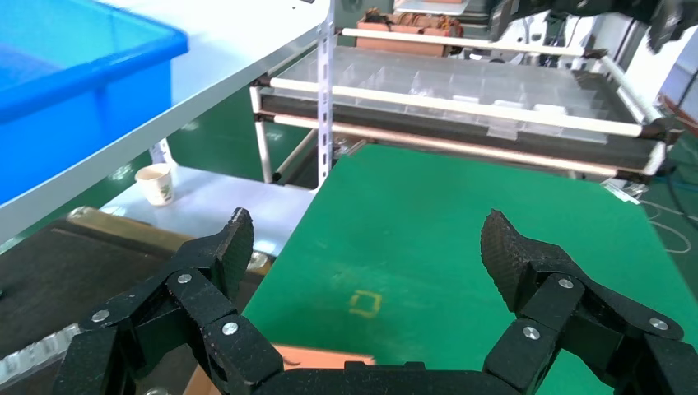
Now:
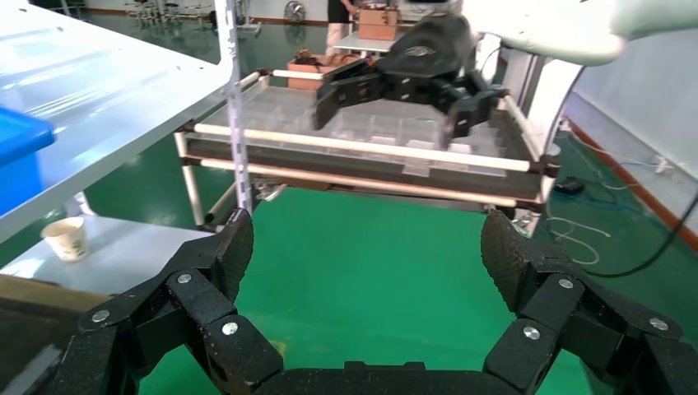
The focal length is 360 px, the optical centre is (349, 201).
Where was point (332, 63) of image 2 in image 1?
[402, 23]
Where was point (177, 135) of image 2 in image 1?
[252, 90]
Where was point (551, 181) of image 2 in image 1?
[664, 149]
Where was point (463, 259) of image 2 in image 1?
[564, 226]
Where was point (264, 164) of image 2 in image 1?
[338, 122]
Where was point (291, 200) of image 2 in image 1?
[369, 157]
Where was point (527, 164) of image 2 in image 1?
[637, 127]
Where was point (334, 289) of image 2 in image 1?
[425, 246]
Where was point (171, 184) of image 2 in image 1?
[234, 147]
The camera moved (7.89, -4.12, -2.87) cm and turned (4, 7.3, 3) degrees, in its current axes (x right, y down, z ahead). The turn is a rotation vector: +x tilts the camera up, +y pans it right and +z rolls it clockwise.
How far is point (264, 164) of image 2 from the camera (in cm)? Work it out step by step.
Match in image 1: (338, 122)
Lens distortion: small
Without the rotation = (338, 122) rotated by (-4, -7.3, -3) degrees = (289, 149)
Disparity in x = 289 − 264 = 25 px
Pixels from centre = 289 − 349 = -60 px
Depth = (focal length × move right − pixels from centre × move ahead) ÷ disparity = (360 × 7.89 − (-60) × (-2.87)) ÷ 25 = (2840.4 − 172.2) ÷ 25 = 2668.2 ÷ 25 = 106.7 cm
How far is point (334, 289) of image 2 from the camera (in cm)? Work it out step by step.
Match in image 1: (425, 246)
Lens distortion: small
Without the rotation = (425, 246) rotated by (-4, -7.3, -3) degrees = (382, 268)
Disparity in x = 382 − 334 = 48 px
Pixels from centre = 382 − 349 = 33 px
Depth = (focal length × move right − pixels from centre × move ahead) ÷ disparity = (360 × 7.89 − 33 × (-2.87)) ÷ 48 = (2840.4 − (-94.71)) ÷ 48 = 2935.11 ÷ 48 = 61.1 cm
